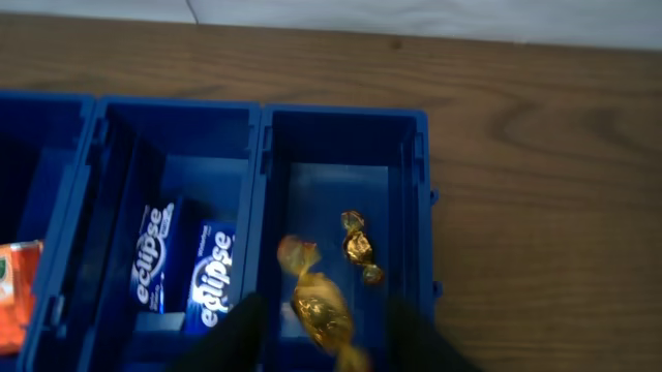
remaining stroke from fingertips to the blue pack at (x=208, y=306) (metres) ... 0.08
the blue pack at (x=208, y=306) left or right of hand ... left
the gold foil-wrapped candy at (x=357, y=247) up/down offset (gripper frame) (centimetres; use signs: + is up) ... -8
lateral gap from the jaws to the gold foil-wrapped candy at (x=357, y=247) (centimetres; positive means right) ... 2
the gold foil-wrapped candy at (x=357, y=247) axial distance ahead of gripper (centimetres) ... 13
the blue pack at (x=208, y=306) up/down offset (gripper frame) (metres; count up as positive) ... -0.10
